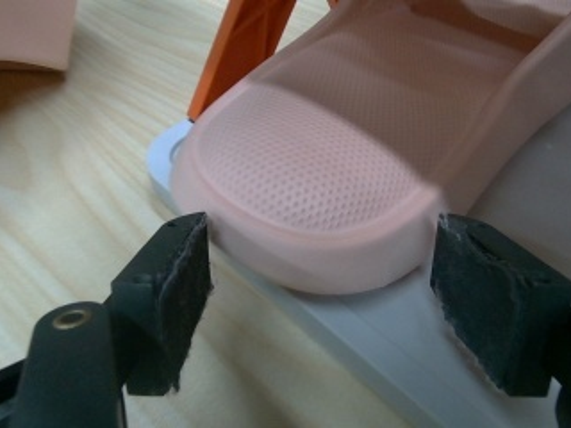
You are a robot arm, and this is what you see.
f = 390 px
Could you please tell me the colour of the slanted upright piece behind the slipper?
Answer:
It is orange.
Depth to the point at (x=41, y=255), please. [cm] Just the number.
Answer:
13.7
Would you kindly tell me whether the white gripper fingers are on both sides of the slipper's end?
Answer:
Yes, but the fingers are black.
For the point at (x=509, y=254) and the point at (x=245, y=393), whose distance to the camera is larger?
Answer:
point at (x=245, y=393)
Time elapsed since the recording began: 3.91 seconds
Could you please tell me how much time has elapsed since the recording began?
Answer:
3.91 seconds.
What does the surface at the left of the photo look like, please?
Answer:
Light-coloured wood grain.
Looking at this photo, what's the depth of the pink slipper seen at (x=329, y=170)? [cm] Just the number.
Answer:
10.9
